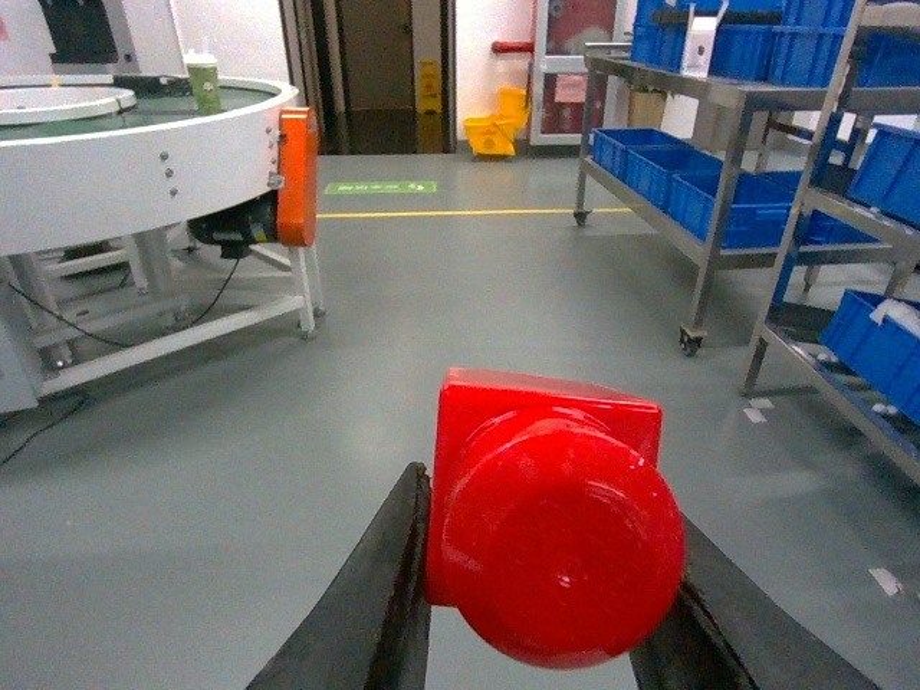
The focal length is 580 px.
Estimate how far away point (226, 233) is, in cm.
186.9
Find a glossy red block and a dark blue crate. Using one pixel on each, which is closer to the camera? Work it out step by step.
Glossy red block: pixel (557, 532), depth ≈ 6.3 cm
Dark blue crate: pixel (758, 216), depth ≈ 191.0 cm
Compare the depths: 6.3 < 191.0
Answer: glossy red block
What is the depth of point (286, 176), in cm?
182.6
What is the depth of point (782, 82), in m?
1.94
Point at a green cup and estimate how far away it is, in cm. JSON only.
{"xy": [199, 63], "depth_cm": 163.8}
